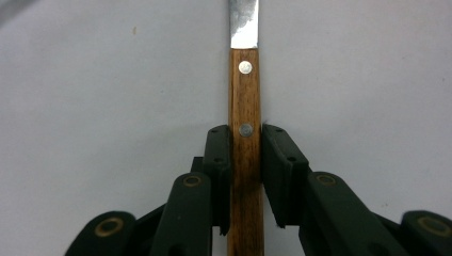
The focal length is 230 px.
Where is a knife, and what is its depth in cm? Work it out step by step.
Position in the image: (245, 112)
Edges: (230, 128), (260, 128)
Size in pixels = 260 − 230 = 30 px
Actual size ≈ 1.2 cm
Depth = focal length × actual size / size in pixels = 230 × 1.2 / 30 = 9.2 cm
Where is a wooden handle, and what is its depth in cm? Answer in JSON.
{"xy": [245, 155], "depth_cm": 8.9}
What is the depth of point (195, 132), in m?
0.11
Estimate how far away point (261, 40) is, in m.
0.11
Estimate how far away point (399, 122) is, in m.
0.11
